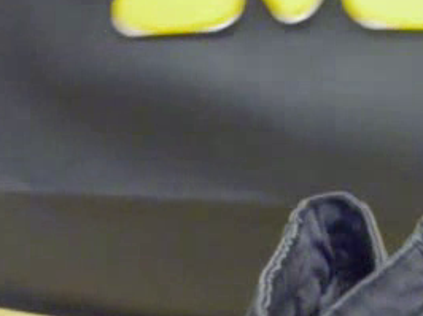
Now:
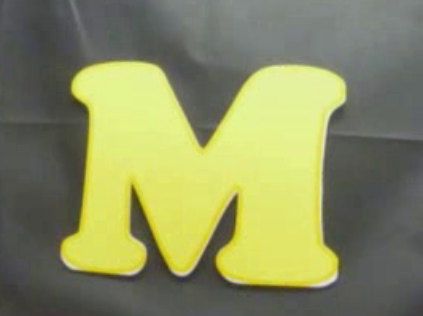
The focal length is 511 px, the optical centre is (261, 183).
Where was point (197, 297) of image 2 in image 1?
[322, 56]
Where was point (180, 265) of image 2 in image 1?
[293, 9]
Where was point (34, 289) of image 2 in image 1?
[86, 80]
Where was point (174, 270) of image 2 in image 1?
[283, 17]
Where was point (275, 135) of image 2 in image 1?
out of view
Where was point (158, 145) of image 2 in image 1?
out of view
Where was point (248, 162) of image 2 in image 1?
out of view
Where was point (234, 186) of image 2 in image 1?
out of view
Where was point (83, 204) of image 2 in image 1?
out of view
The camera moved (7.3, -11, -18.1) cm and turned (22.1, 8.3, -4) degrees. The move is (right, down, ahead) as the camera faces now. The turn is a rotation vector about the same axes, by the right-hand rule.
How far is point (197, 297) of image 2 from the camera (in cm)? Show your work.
In image 1: (322, 56)
Lens distortion: too large to triangulate
Depth ≈ 61.0 cm
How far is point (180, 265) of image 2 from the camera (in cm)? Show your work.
In image 1: (293, 9)
Lens distortion: too large to triangulate
Depth ≈ 61.4 cm
